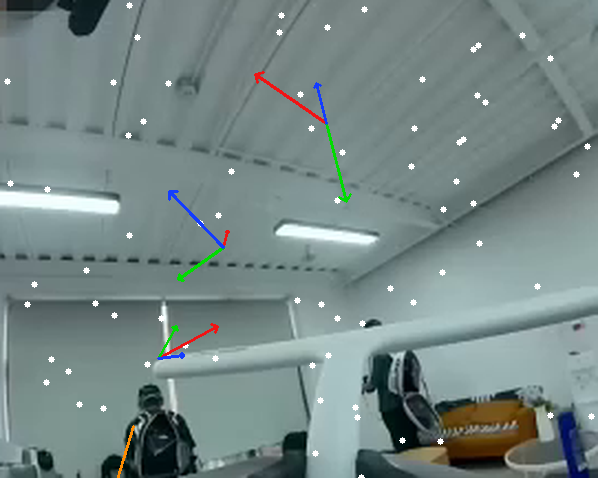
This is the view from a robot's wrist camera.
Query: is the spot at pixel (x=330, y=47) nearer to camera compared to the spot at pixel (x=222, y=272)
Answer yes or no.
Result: Yes
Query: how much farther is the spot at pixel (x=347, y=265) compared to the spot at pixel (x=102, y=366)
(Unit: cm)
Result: 197 centimeters
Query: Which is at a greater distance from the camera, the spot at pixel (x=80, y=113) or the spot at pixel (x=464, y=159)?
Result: The spot at pixel (x=464, y=159)
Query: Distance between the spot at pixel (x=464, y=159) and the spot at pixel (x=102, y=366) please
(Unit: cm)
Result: 447 centimeters
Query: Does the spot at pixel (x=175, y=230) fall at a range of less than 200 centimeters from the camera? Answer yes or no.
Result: No
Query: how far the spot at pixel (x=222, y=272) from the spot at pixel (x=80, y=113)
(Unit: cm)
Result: 282 centimeters
